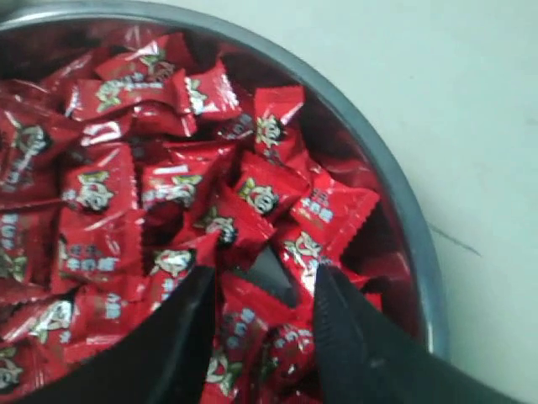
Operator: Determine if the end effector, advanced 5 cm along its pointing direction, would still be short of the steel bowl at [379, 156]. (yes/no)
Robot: No.
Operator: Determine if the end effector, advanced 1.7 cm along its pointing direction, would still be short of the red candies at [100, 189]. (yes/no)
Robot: Yes.
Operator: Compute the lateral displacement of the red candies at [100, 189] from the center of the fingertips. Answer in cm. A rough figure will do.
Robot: left 6
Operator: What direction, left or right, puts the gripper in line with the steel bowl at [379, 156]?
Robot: right
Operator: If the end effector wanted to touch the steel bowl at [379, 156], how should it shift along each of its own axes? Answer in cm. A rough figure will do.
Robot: right 4, up 3 and forward 4
